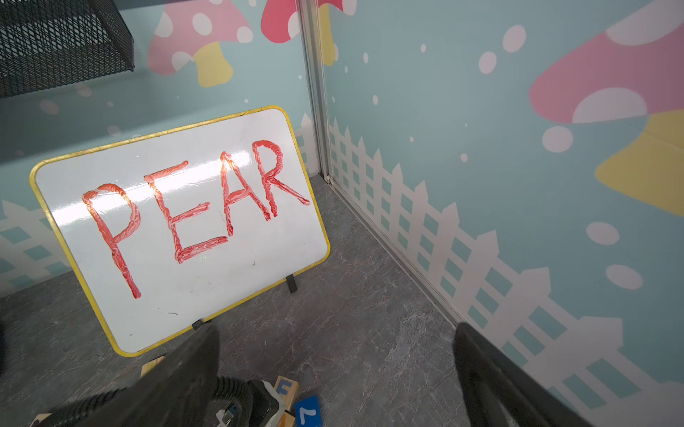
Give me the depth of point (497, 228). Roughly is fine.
300 mm
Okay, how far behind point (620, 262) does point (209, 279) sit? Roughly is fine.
186 mm
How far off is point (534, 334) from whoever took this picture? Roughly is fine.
308 mm
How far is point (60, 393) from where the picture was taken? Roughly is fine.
350 mm
